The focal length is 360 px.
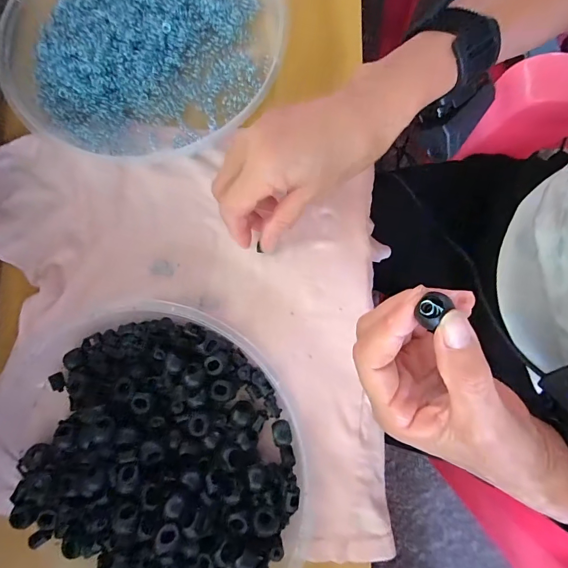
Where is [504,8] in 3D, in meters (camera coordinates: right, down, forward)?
(0.159, -0.198, 0.240)

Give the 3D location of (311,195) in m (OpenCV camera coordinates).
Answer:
(0.018, -0.059, 0.232)

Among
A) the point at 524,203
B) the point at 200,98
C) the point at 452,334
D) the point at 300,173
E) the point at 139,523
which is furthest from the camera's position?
the point at 524,203

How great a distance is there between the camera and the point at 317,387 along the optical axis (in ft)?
0.941

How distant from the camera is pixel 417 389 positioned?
20.7 centimetres

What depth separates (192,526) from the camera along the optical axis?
0.257 m

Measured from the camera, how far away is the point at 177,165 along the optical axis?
0.297m

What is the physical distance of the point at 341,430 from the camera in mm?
283

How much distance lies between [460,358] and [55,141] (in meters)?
0.341

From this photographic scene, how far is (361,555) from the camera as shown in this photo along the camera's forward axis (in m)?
0.275

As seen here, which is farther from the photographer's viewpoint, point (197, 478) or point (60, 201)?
point (60, 201)

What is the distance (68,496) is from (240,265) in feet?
0.665

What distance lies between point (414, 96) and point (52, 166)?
0.294 m

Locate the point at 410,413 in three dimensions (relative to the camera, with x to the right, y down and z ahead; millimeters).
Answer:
(66, 66, 196)

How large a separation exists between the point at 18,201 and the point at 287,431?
291mm

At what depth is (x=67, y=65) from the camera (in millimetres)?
283

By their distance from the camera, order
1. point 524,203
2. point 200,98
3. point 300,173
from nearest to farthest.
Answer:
1. point 300,173
2. point 200,98
3. point 524,203

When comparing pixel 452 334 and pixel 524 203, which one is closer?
pixel 452 334

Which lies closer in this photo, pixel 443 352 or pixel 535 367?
pixel 443 352

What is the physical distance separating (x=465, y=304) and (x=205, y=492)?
0.701ft

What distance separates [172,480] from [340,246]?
0.676ft

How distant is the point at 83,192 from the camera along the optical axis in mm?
302

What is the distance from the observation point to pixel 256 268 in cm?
29.1
